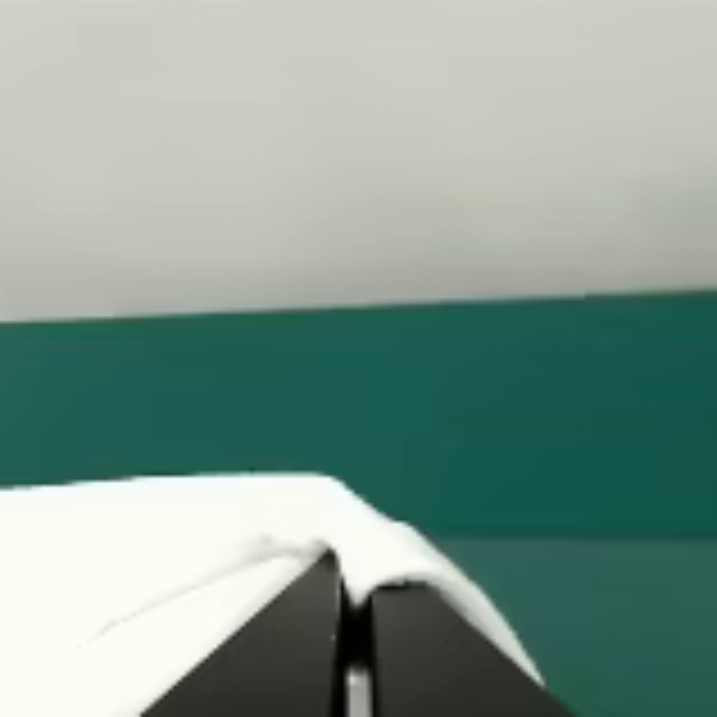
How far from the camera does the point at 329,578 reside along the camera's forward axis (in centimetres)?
14.9

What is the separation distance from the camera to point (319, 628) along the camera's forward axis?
0.430 ft

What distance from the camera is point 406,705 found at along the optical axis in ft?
0.366

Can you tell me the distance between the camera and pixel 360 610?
0.479 ft

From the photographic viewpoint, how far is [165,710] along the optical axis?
0.356ft

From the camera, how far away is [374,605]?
0.140 m

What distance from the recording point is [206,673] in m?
0.118
